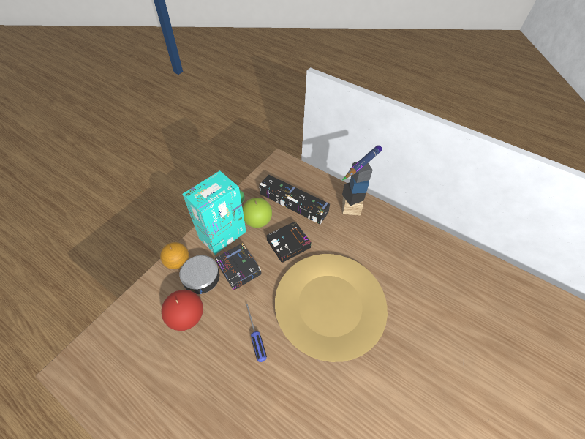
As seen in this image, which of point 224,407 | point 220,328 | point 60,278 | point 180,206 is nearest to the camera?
point 224,407

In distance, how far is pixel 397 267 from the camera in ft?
2.639

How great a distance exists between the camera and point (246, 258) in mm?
777

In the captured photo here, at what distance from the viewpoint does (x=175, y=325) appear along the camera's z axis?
656 mm

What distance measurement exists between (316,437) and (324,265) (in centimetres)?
34.3

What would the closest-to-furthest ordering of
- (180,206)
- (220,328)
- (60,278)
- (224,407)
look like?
(224,407) < (220,328) < (60,278) < (180,206)

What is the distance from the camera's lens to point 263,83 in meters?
2.512

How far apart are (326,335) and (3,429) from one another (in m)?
1.316

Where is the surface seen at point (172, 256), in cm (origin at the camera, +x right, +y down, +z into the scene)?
(-26.9, 8.3, 74.6)

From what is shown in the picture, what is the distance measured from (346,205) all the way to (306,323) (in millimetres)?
320

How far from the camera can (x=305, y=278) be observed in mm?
773

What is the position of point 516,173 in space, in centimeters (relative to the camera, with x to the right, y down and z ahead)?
(56.1, -11.4, 83.4)

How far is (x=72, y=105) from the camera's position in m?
2.303

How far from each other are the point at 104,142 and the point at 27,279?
0.941m

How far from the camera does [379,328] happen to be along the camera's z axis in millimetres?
702

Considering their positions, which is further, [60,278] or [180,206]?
[180,206]

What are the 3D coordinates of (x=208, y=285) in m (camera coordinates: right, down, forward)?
(-0.184, 0.146, 0.735)

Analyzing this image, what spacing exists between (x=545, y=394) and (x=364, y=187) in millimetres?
548

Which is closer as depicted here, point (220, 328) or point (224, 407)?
point (224, 407)

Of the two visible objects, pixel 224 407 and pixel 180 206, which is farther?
pixel 180 206

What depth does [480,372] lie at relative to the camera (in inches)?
26.31

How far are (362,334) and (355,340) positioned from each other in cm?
2.1

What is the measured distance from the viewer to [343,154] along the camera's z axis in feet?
3.717
